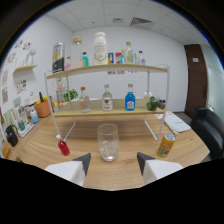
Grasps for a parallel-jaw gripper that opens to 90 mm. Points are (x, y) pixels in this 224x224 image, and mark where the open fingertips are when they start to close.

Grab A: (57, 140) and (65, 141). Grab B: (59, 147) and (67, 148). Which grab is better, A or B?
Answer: A

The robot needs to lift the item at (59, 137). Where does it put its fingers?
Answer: [[57, 141], [64, 142]]

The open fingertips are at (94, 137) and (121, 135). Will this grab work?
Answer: Yes

